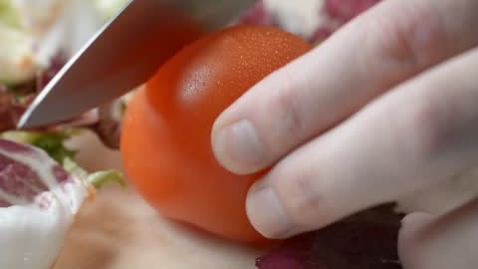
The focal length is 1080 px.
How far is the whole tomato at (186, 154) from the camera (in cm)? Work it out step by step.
Opposite edges: (259, 24), (208, 232)
Physical size ≈ 4.9 cm
Size in pixels = √((259 − 208)² + (232 − 24)²) = 214 px
Distance from the camera = focal length × physical size / size in pixels = 1080 × 4.9 / 214 = 24.7 cm
